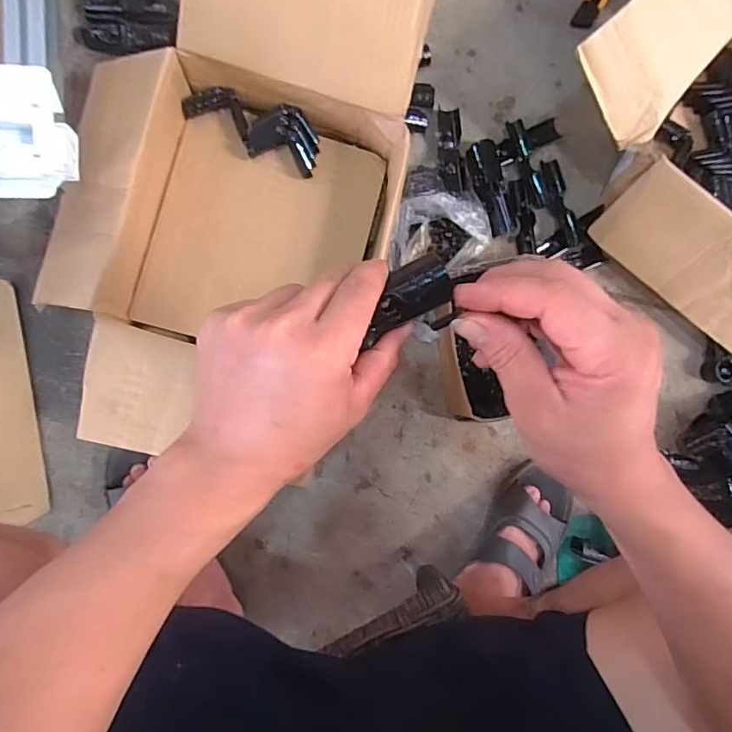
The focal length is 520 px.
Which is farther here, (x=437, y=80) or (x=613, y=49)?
(x=437, y=80)

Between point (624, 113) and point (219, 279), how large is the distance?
0.556 m

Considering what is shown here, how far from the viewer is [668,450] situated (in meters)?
0.746

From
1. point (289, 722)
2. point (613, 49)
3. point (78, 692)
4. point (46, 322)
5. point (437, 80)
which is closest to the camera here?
point (78, 692)

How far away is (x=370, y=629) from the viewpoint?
51.9 cm

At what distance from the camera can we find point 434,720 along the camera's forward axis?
0.416 m

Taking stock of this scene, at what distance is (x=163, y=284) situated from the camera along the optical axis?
0.659 metres

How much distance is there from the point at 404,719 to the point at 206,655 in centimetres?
16.9

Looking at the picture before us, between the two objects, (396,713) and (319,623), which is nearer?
(396,713)

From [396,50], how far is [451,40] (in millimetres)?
246

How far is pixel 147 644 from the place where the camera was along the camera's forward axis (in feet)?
0.911

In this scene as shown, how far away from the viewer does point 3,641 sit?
0.246 meters

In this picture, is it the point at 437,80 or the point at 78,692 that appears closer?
the point at 78,692

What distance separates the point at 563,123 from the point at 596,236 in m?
0.192

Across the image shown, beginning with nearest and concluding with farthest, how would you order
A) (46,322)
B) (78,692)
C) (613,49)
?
1. (78,692)
2. (613,49)
3. (46,322)

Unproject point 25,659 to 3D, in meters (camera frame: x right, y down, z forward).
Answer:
(-0.155, 0.134, 0.240)

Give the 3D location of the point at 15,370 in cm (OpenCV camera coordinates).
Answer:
(-44.6, 0.6, 67.7)

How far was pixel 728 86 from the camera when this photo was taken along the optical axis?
739 millimetres

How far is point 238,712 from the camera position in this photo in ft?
1.257

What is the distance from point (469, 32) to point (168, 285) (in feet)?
1.917

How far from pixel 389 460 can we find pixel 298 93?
0.488 metres

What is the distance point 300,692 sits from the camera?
16.02 inches

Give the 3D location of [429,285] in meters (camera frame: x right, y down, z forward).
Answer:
(0.038, -0.047, 0.303)
